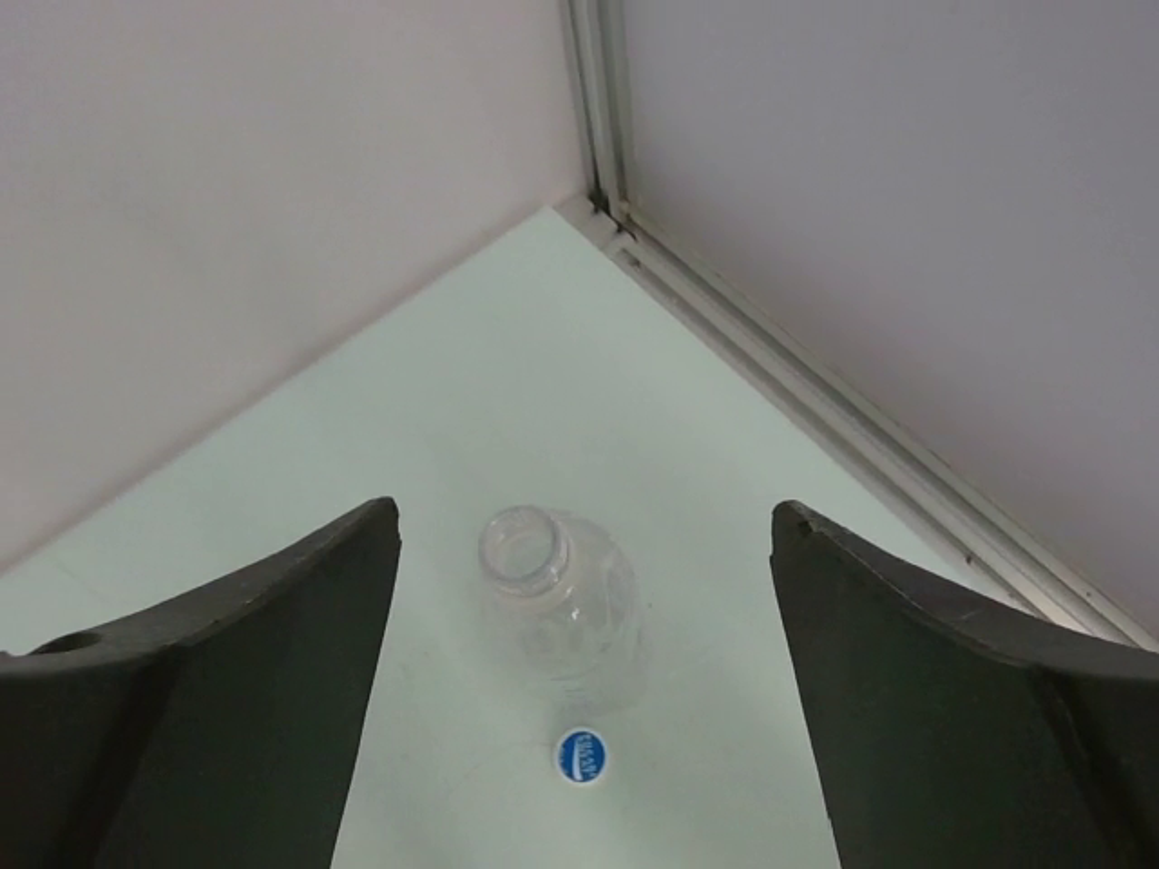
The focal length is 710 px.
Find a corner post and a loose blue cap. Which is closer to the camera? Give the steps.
Corner post: at (607, 181), depth ~ 57.0 cm
Loose blue cap: at (582, 757), depth ~ 36.6 cm
Compare the depths: 36.6 < 57.0
Closer: loose blue cap
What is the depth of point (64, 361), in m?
0.401
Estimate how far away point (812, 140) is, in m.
0.386
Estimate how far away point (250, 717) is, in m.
0.086
